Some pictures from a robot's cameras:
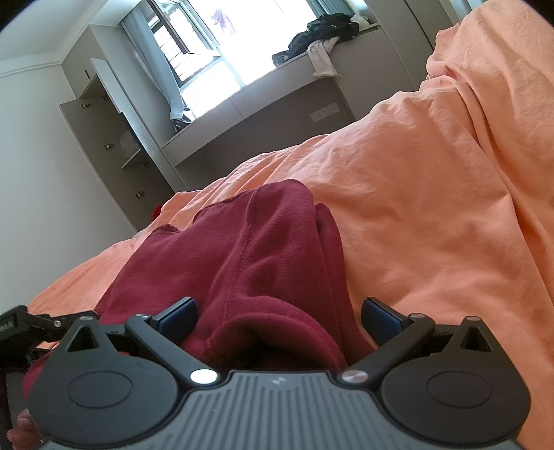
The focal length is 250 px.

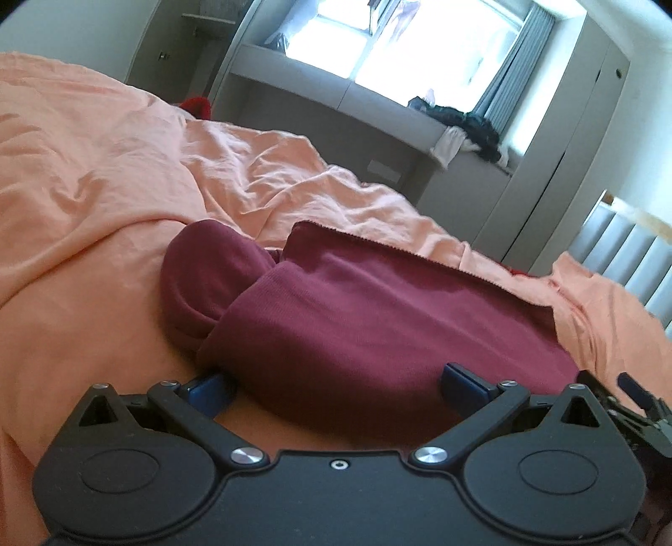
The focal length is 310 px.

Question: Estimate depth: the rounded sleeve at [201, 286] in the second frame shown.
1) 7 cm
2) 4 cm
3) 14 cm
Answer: 3

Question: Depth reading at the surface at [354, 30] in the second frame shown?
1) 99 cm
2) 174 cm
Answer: 2

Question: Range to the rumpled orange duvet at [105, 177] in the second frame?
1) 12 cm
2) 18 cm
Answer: 2

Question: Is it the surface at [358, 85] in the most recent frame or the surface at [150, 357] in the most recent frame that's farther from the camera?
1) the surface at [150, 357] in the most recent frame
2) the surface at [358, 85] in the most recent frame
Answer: 2

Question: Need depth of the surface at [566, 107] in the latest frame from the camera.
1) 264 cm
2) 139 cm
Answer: 2

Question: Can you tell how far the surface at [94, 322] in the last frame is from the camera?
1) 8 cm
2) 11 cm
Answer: 2

